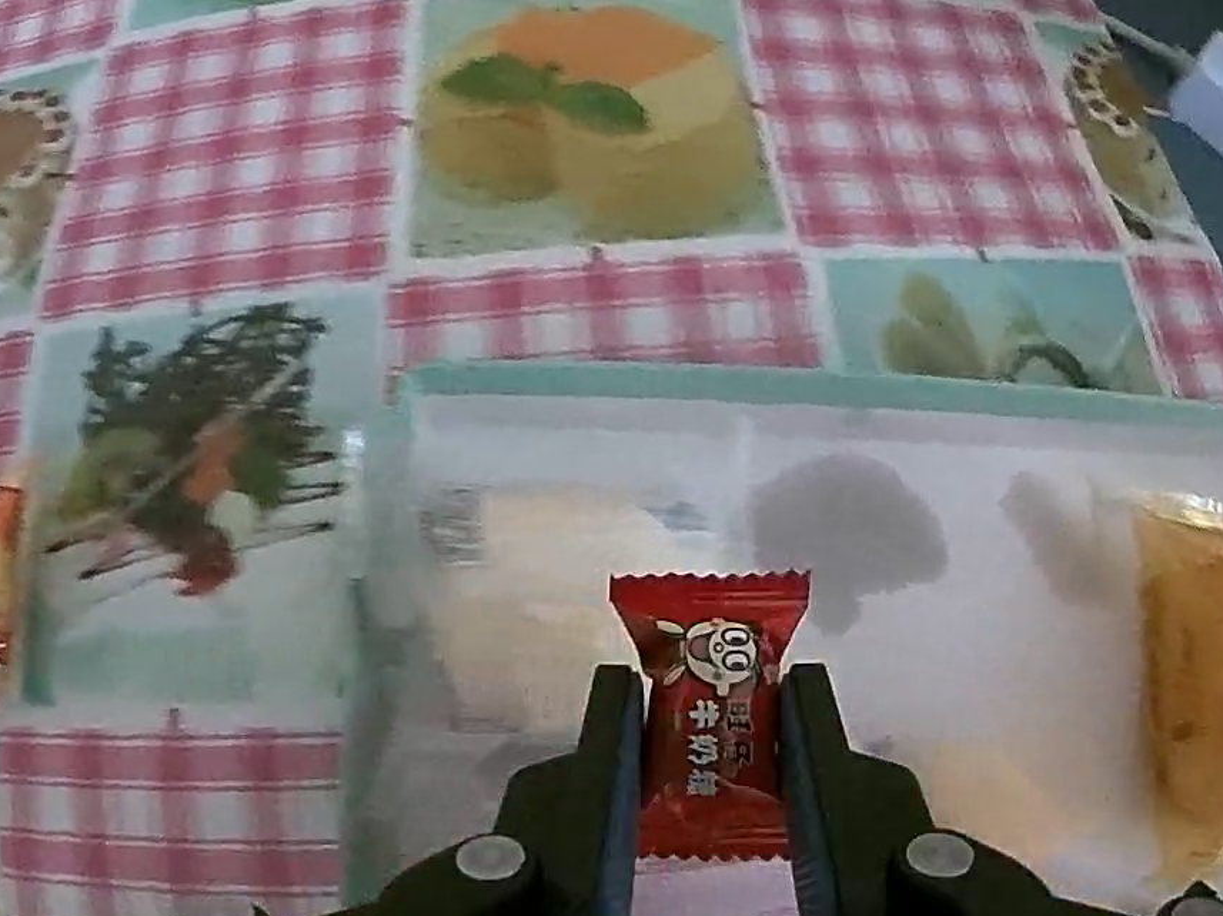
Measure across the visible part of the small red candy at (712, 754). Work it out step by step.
Actual size ≈ 3.9 cm
Opposite edges: (708, 574), (715, 861)
Size in pixels = √((715 − 708)² + (861 − 574)²) = 287 px
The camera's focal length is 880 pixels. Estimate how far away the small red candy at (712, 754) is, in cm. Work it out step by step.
Depth = focal length × actual size ÷ size in pixels = 880 × 3.9 ÷ 287 = 12.0 cm
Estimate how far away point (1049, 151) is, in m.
0.290
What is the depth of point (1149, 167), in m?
0.298
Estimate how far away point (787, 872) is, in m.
0.156
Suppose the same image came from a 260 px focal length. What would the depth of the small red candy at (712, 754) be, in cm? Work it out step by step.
Depth = focal length × actual size ÷ size in pixels = 260 × 3.9 ÷ 287 = 3.5 cm
